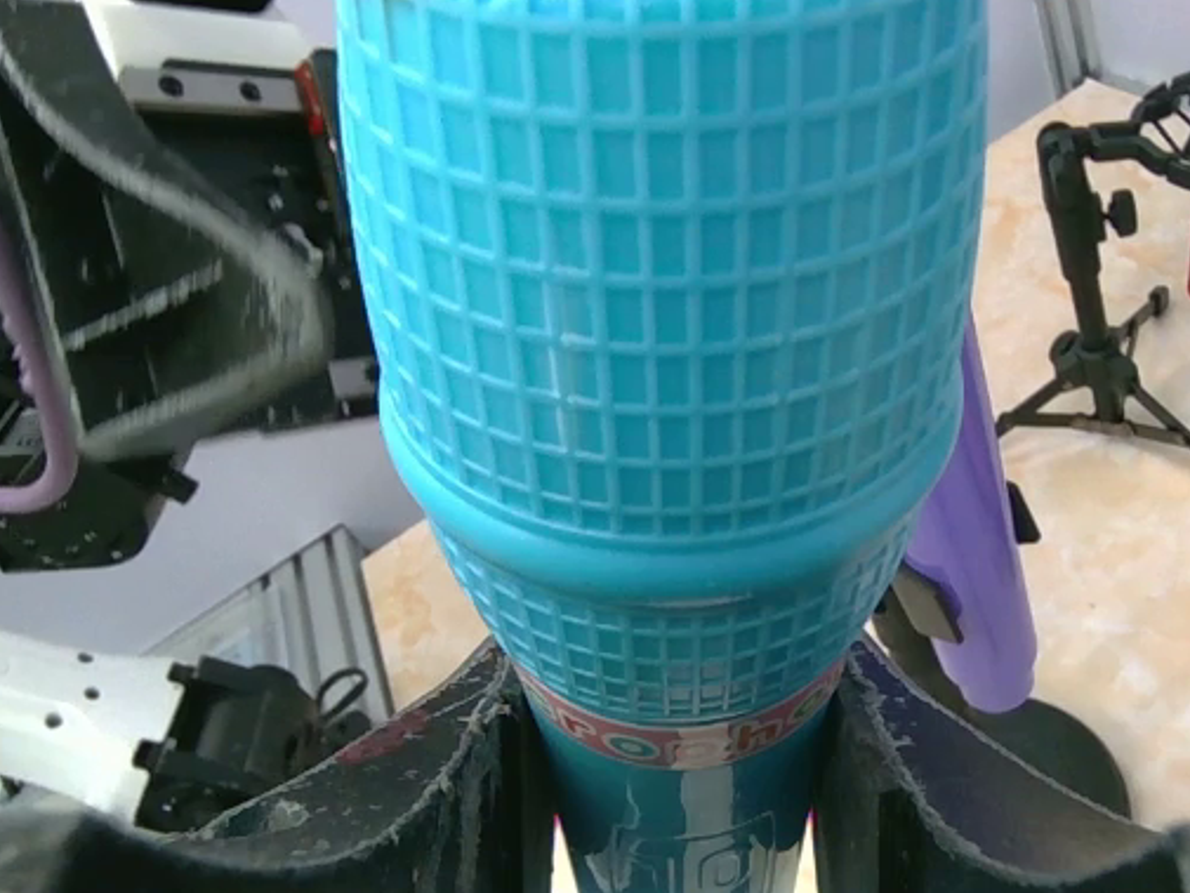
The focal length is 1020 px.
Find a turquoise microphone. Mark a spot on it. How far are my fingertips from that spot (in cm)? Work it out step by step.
Where the fingertips would meet: at (692, 621), depth: about 14.9 cm
Turquoise microphone: at (658, 90), depth: about 5.4 cm
Ahead = object depth - fingertip depth = 5.4 - 14.9 = -9.5 cm
Right of the fingertips: about 0.1 cm
Down from the fingertips: about -4.1 cm
Straight-line distance = sqrt(ahead^2 + right^2 + down^2) = sqrt((-9.5)^2 + 0.1^2 + (-4.1)^2) = 10.3 cm
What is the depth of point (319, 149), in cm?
27.7
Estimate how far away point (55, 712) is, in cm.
45.6
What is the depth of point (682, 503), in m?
0.069
